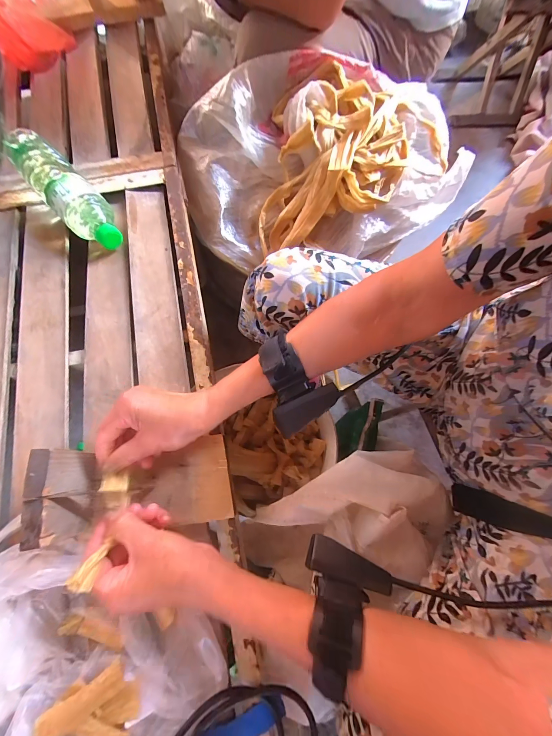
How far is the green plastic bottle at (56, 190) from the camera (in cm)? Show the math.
Edges: (10, 131), (118, 248)
True size ~ 23.0 cm
Apparent size = sqrt((118 - 10)**2 + (248 - 131)**2) = 159 px
Focal length ~ 290 px
Distance = focal length * true size / apparent size = 290 * 23.0 / 159 = 41.9 cm
